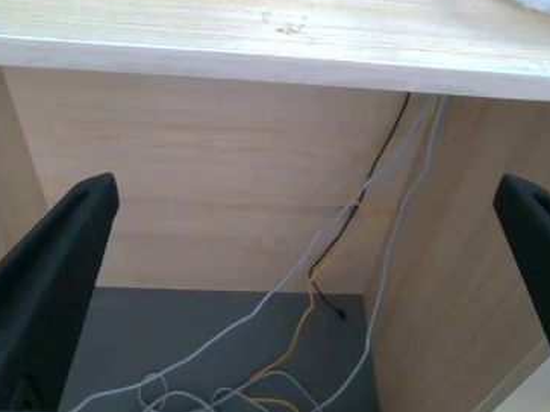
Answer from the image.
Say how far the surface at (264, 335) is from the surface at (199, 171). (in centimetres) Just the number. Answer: 45.8
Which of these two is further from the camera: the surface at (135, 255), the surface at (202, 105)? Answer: surface at (135, 255)
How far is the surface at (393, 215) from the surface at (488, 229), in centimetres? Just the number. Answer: 38.1
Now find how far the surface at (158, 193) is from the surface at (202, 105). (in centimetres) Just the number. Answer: 24.0
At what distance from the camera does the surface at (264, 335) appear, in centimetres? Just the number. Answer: 121.6
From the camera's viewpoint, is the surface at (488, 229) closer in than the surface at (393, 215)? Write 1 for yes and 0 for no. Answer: 1
